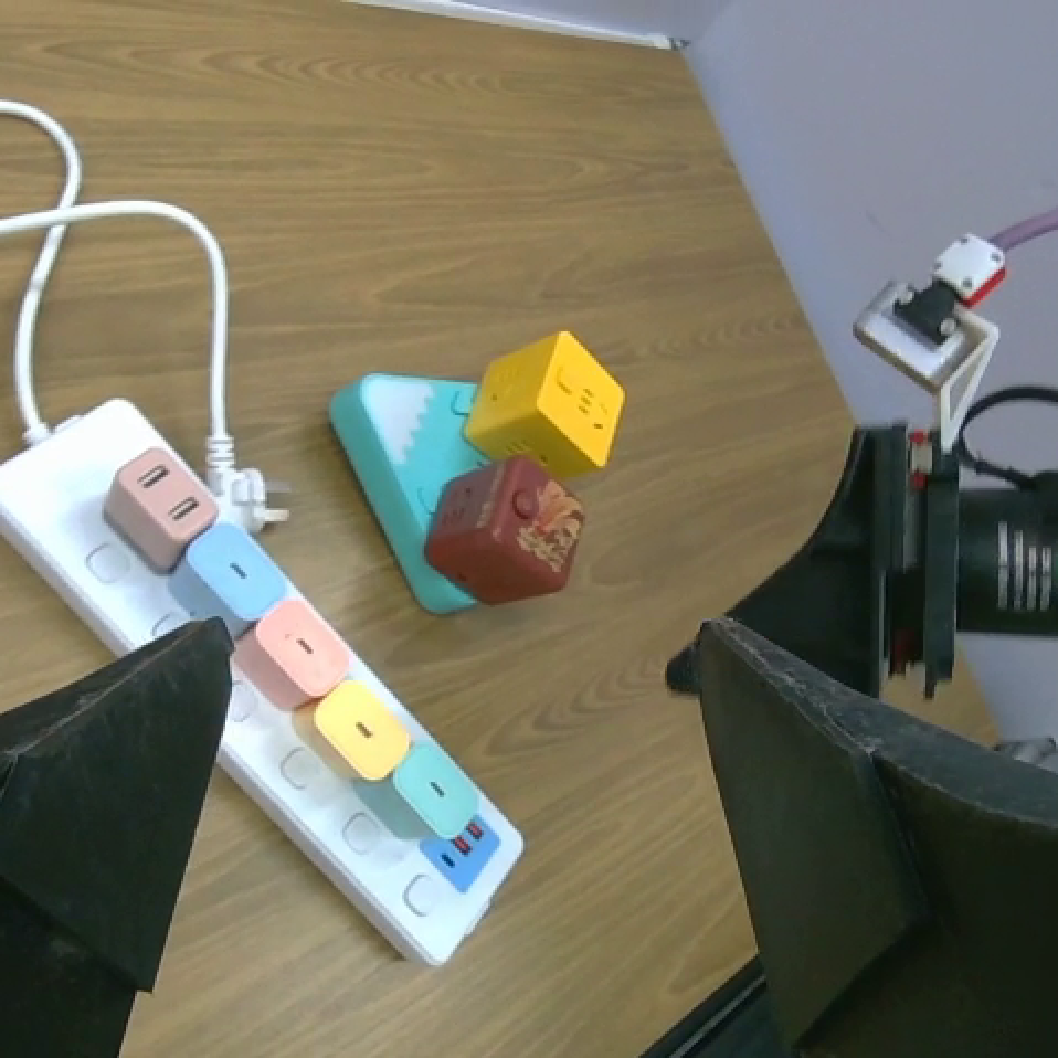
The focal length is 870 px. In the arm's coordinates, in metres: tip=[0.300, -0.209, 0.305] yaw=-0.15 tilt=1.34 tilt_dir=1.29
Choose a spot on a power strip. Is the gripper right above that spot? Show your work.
Power strip: pixel (425, 889)
Spot straight below the gripper: (149, 813)
Error right in the image ≈ 0.123 m
Error up in the image ≈ -0.030 m
Image right, in the arm's axes = (cos(yaw), sin(yaw)) = (cos(-0.15), sin(-0.15)) = (0.989, -0.149)
Image up, in the arm's axes = (-sin(yaw), cos(yaw)) = (0.149, 0.989)
Move = error right × image right + error up × image up = 0.123 × (0.989, -0.149) + (-0.030) × (0.149, 0.989) = (0.117, -0.048) m
Goal = tip + move = (0.300, -0.209) + (0.117, -0.048) = (0.417, -0.257) m
Distance to move = √(0.117² + (-0.048)²) = 0.126 m
Lined up (within 0.02 m)? 0.126 ≥ 0.02, so no
